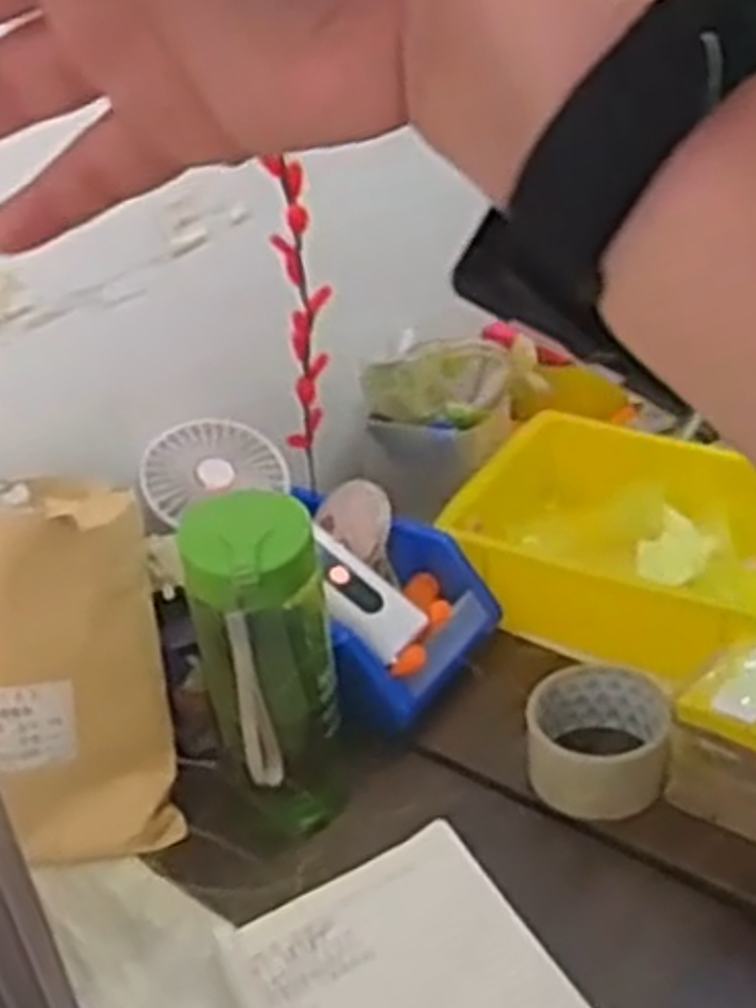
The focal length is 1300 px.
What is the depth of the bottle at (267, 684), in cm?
68.7
